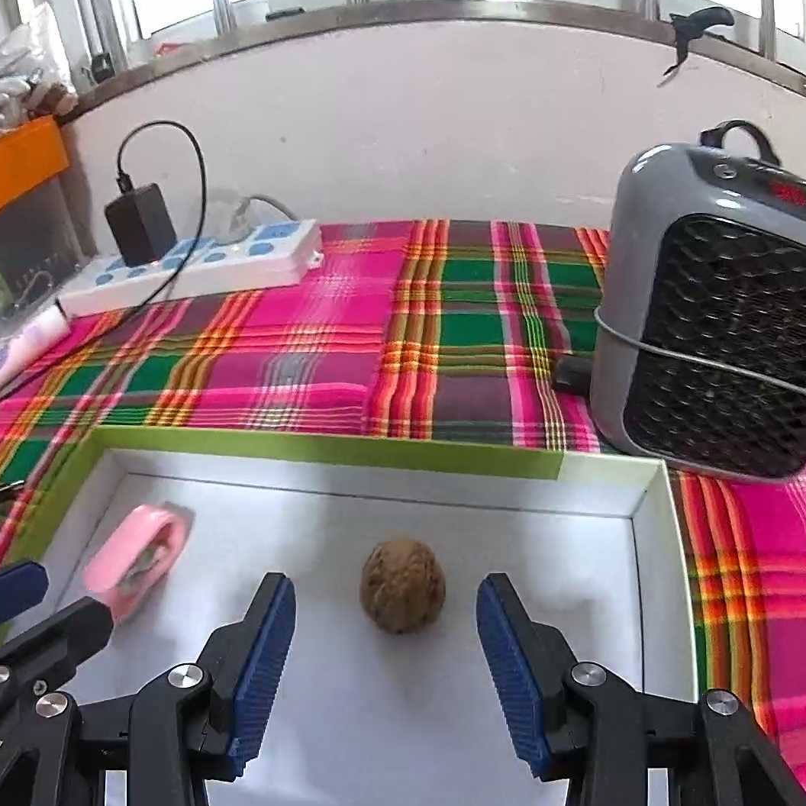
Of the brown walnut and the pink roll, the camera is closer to the brown walnut.
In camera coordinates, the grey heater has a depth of 12.0 cm.
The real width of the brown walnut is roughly 2.6 cm.
